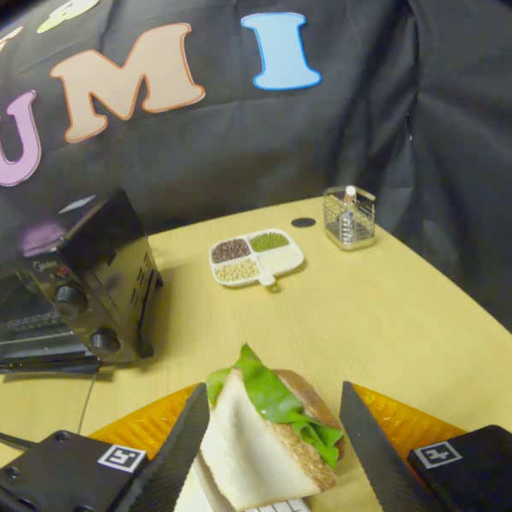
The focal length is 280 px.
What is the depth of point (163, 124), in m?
0.539
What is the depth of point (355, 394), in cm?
12.5
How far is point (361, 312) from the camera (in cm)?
35.4
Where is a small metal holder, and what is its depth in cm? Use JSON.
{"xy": [351, 230], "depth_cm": 47.6}
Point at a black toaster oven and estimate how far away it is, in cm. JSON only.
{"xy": [56, 329], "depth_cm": 29.7}
